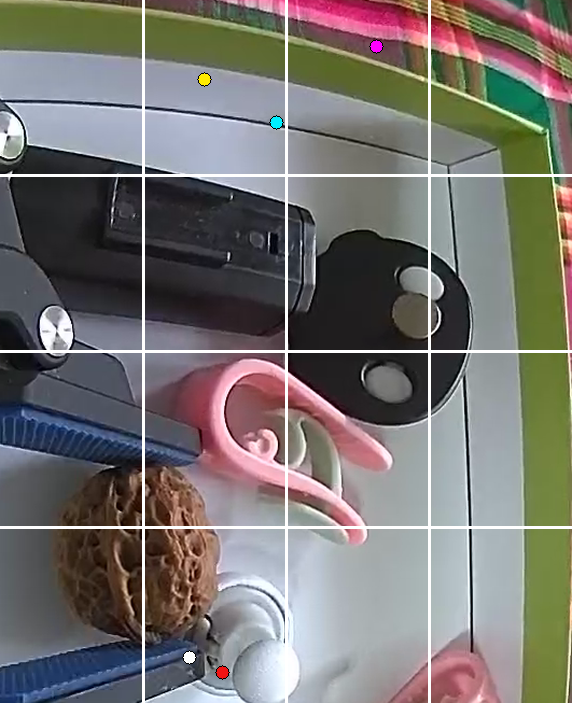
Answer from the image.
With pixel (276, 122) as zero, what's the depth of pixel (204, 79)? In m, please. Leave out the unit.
-0.024
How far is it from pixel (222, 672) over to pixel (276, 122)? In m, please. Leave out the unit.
0.120
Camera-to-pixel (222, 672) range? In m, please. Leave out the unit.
0.112
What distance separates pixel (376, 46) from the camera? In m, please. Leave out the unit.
0.176
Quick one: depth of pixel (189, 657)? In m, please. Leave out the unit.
0.105
